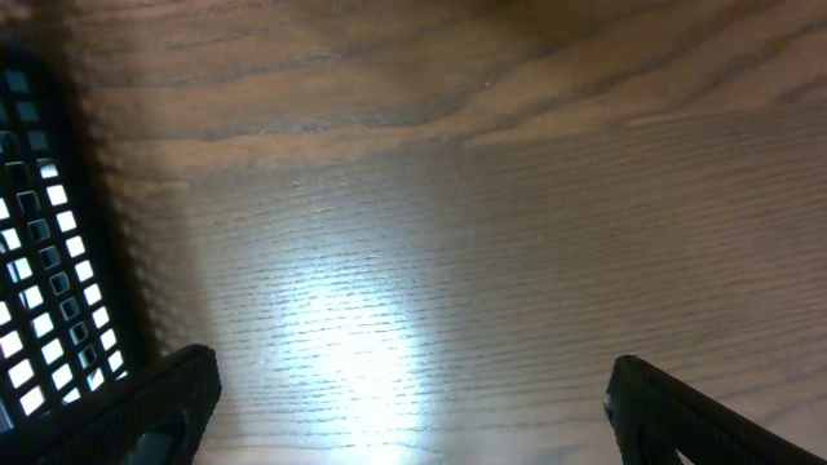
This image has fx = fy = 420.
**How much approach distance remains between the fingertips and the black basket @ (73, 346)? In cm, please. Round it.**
Around 7 centimetres forward.

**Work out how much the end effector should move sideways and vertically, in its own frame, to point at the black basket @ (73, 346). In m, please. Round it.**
Move the gripper 0.15 metres left and 0.05 metres down.

